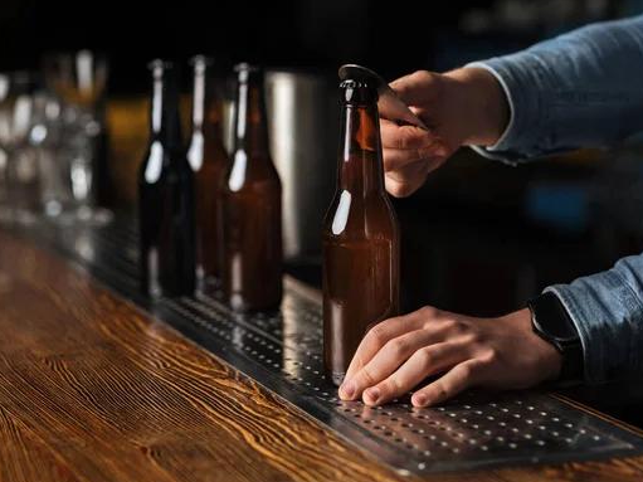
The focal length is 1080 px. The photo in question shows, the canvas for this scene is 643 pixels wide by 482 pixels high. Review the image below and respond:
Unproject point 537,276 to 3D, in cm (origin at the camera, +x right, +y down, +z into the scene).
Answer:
(50, 8, 251)

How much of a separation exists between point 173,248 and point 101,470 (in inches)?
24.6

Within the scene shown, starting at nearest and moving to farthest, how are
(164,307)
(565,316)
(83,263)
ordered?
(565,316)
(164,307)
(83,263)

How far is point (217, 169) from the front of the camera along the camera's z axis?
1.45 m

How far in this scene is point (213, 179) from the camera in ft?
4.76

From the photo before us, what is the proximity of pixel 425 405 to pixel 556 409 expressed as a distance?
108 millimetres

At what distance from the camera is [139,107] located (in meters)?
3.80

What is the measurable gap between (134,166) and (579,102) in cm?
191

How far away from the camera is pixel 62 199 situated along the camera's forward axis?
2122 mm

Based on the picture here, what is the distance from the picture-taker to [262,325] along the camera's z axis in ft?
4.00

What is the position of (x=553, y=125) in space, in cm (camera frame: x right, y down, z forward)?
(28, -14, 131)

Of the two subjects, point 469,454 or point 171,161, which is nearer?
point 469,454

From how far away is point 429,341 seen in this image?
91 cm

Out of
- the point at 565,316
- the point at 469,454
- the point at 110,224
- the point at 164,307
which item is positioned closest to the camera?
the point at 469,454

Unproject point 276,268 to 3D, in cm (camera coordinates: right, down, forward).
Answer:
(-5, 3, 128)

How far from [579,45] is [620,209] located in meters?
1.72

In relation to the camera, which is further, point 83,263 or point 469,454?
point 83,263

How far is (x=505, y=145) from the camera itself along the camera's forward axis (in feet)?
4.29

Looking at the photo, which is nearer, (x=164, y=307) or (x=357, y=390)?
(x=357, y=390)

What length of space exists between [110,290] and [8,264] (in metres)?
0.29

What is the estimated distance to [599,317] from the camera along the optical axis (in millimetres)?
946

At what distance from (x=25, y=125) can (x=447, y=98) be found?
3.99 ft

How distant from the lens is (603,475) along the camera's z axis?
74cm
